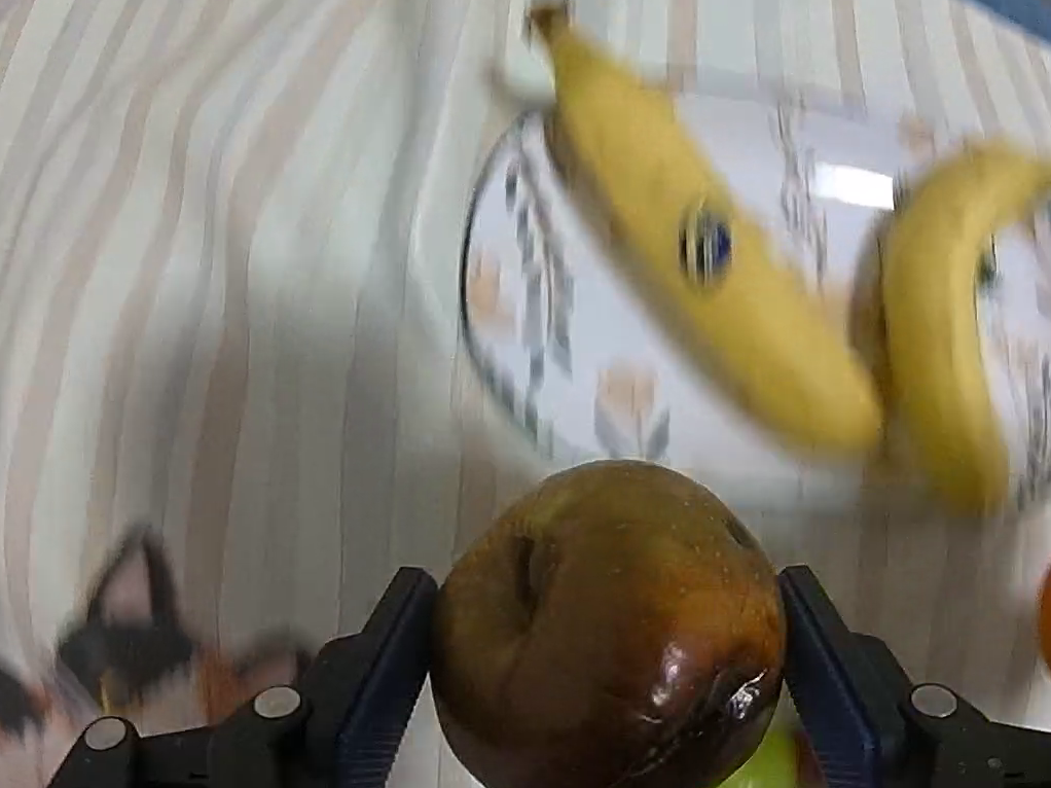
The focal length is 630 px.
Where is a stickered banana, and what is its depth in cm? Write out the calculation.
Position in the image: (748, 317)
Edges: (635, 277), (735, 204)
Size in the image = sqrt((735 - 635)^2 + (277 - 204)^2) = 124 px
True size: about 4.5 cm
Depth = focal length * true size / size in the image = 630 * 4.5 / 124 = 22.9 cm
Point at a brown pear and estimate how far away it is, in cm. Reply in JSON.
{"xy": [610, 628], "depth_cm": 8.1}
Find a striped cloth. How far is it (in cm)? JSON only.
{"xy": [187, 219], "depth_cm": 19.3}
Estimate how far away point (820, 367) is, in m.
0.20
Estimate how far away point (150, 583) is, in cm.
17.6
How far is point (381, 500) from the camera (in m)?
0.20
